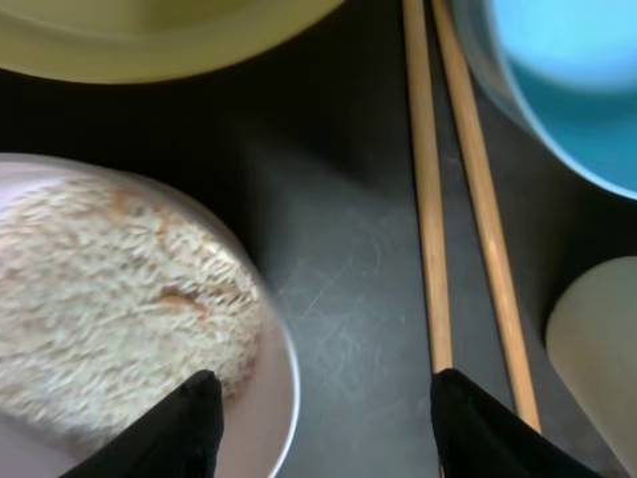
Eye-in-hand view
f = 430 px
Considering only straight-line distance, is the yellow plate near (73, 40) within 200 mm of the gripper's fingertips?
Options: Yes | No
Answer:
Yes
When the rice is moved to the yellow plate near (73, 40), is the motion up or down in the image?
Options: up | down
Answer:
up
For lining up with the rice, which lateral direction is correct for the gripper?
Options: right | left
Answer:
left
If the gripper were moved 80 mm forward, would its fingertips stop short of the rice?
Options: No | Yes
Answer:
No
